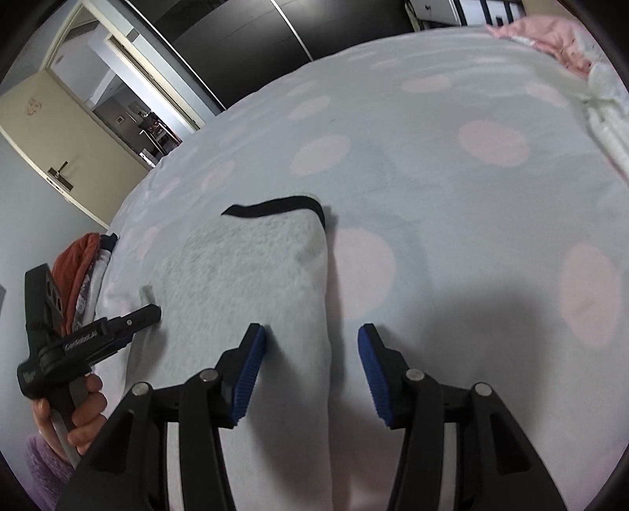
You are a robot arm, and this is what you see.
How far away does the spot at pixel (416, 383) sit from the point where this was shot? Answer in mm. 70
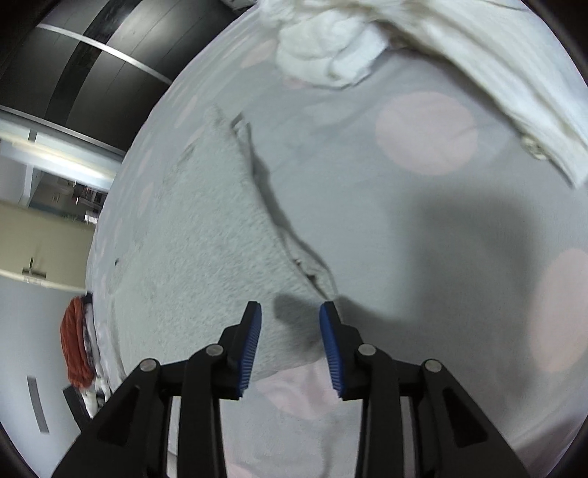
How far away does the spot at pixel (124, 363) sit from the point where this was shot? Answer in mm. 292
